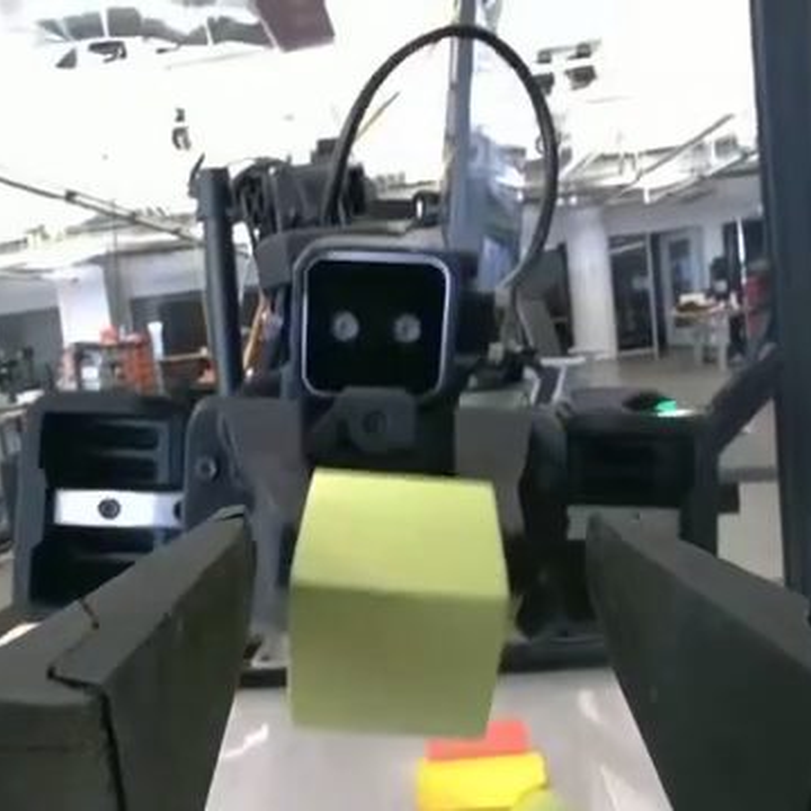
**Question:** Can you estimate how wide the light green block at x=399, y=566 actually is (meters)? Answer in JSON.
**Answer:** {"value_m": 0.036}

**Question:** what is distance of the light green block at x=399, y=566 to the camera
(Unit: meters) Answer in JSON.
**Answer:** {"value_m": 0.125}

